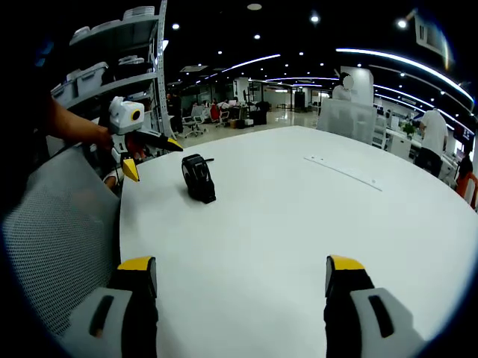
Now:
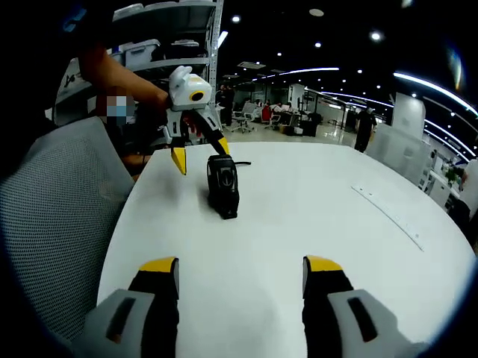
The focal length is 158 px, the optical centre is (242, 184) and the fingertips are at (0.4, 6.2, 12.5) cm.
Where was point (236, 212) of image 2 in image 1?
[215, 195]
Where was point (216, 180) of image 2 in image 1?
[194, 175]
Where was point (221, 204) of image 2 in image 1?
[201, 192]
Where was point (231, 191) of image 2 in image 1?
[206, 180]
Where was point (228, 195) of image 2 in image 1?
[205, 183]
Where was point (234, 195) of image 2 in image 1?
[210, 183]
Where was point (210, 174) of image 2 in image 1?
[187, 171]
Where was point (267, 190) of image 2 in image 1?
[234, 176]
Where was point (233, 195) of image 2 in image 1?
[208, 183]
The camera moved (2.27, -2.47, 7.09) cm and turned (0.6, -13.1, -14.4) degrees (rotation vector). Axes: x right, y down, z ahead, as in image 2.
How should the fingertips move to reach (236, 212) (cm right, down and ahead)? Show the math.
Same point in image 1: (215, 195)
Lens distortion: small
With the camera's turn undone = (215, 195) rotated by (-0.6, 13.1, 14.4) degrees = (249, 194)
Parallax in y = 194 - 212 = -18 px
Pixels from centre = 194 - 184 = 10 px
Depth = (focal length * move down - pixels from centre * move ahead) / parallax = (158 * (-2.47) - 10 * 7.09) / (-18) = (-390.26 - 70.9) / (-18) = -461.16 / (-18) = 25.6 cm
Right of the camera = (x - centre x) * depth / focal length = (236 - 242) * 25.6 / 158 = -1.0 cm
Down from the camera = (y - centre y) * depth / focal length = (212 - 184) * 25.6 / 158 = 4.5 cm
Offset = (right, down, depth) - fingertips = (-1.0, 4.5, 25.6) - (0.4, 6.2, 12.5) = (-1.4, -1.7, 13.1) cm
Would closing now pinch that exact spot? no
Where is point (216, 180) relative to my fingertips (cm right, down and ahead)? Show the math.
Same point in image 1: (194, 175)
Lens distortion: too large to triangulate
Depth by eye ~ 25.8 cm
Right of the camera ~ -4.1 cm
Down from the camera ~ -0.5 cm
Offset = (right, down, depth) - fingertips = (-4.1, -0.5, 25.8) - (0.4, 6.2, 12.5) = (-4.5, -6.7, 13.3) cm
Would closing now pinch that exact spot? no
